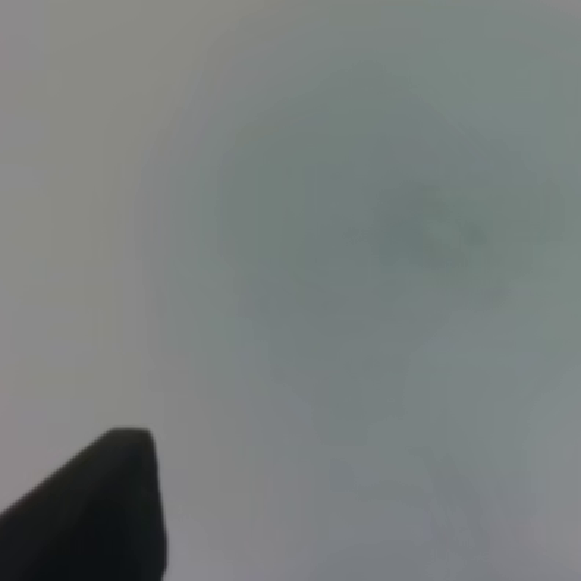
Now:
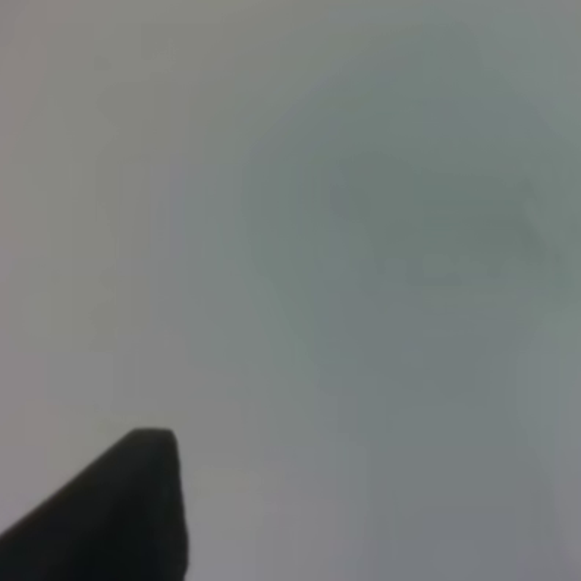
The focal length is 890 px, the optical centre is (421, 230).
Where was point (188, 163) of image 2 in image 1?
[73, 211]
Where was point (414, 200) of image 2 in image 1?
[309, 220]
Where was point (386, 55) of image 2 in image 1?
[266, 77]
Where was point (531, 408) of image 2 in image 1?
[445, 412]
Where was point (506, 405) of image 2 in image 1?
[421, 412]
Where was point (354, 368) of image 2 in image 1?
[265, 397]
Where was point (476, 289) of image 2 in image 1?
[379, 301]
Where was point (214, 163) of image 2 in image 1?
[101, 207]
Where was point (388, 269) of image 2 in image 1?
[289, 292]
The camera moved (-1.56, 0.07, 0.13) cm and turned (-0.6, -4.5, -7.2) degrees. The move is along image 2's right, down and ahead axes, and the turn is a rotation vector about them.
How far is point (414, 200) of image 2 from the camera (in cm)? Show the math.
Same point in image 1: (309, 220)
Lens distortion: small
Without the rotation = (309, 220) rotated by (0.6, 4.5, 7.2) degrees = (382, 201)
Parallax in x = 382 − 414 = -32 px
Pixels from centre = 382 − 421 = -39 px
Depth = (focal length × move right − pixels from centre × move ahead) ÷ parallax = (890 × (-1.56) − (-39) × 0.13) ÷ (-32) = (-1388.4 − (-5.07)) ÷ (-32) = -1383.33 ÷ (-32) = 43.2 cm
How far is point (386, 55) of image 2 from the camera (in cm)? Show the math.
Same point in image 1: (266, 77)
Lens distortion: small
Without the rotation = (266, 77) rotated by (0.6, 4.5, 7.2) degrees = (358, 55)
Parallax in x = 358 − 386 = -28 px
Pixels from centre = 358 − 421 = -63 px
Depth = (focal length × move right − pixels from centre × move ahead) ÷ parallax = (890 × (-1.56) − (-63) × 0.13) ÷ (-28) = (-1388.4 − (-8.19)) ÷ (-28) = -1380.21 ÷ (-28) = 49.3 cm
